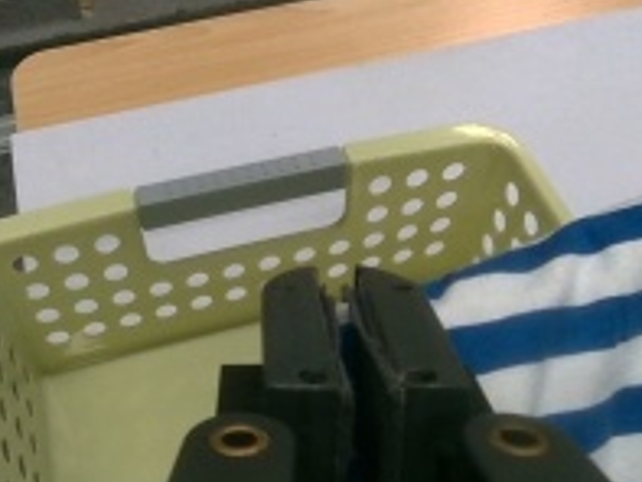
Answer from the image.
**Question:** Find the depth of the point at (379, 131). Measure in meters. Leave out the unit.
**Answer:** 0.392

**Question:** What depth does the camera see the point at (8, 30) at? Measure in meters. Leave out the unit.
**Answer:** 1.349

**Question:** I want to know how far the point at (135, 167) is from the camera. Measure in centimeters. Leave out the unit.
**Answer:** 36.8

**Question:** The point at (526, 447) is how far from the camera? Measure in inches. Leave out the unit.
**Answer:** 2.9

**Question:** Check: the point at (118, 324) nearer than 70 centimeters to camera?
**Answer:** Yes

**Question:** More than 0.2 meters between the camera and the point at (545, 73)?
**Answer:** Yes

